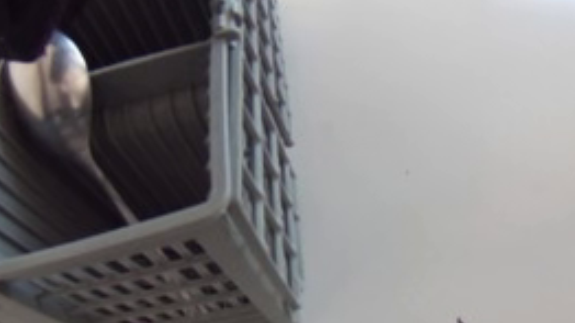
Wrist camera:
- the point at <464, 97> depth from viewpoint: 24.4 cm.
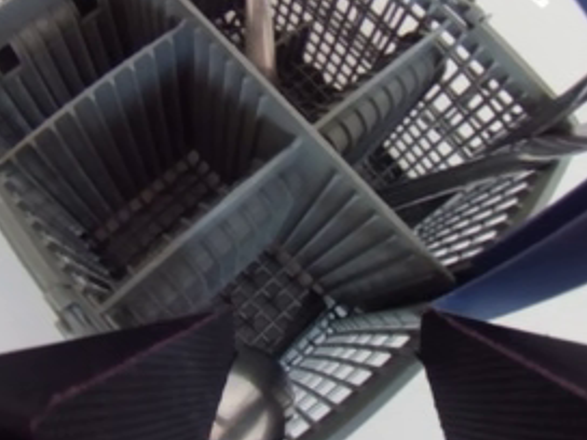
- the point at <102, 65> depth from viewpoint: 17.9 cm.
